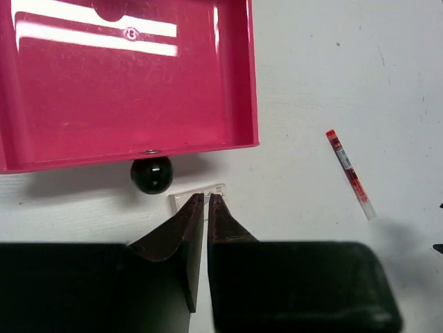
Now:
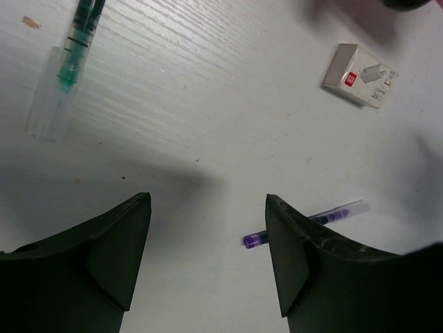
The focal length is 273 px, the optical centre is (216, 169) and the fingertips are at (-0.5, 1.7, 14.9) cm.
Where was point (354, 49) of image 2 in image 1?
[174, 197]
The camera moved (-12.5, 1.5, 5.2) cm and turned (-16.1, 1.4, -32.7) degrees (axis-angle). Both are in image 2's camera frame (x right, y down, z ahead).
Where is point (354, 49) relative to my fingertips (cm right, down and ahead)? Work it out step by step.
Match in image 1: (174, 197)
Lens distortion: small
Corrected for the turn = (174, 197) rotated by (16.1, -1.4, 32.7) degrees = (180, 94)
Shift in x = 180 − 354 = -174 px
Pixels from centre = 180 − 216 = -36 px
Depth = (focal length × move right − pixels from centre × move ahead) ÷ shift = (273 × (-12.5) − (-36) × 5.2) ÷ (-174) = (-3412.5 − (-187.2)) ÷ (-174) = -3225.3 ÷ (-174) = 18.5 cm
Right of the camera ≈ 9.5 cm
Down from the camera ≈ -8.2 cm
Offset = (right, down, depth) − fingertips = (9.5, -8.2, 18.5) − (-0.5, 1.7, 14.9) = (10.0, -9.9, 3.6) cm
Between the fingers? no
